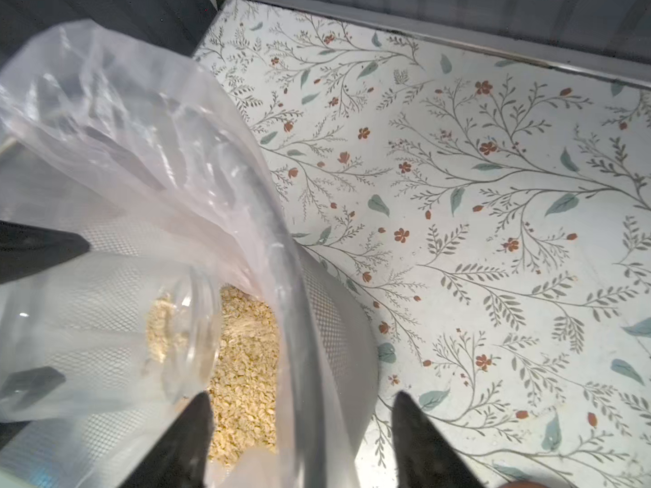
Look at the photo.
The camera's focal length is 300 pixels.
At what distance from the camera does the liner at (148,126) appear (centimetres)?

Roughly 12.0 cm

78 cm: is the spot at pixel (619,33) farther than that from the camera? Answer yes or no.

No

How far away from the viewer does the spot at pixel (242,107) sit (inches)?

Roughly 19.5 in

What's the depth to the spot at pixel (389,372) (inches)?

Roughly 13.1 in

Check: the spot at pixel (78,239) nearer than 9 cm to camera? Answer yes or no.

No

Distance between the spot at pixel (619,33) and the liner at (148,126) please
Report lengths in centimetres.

Roughly 45.1 cm

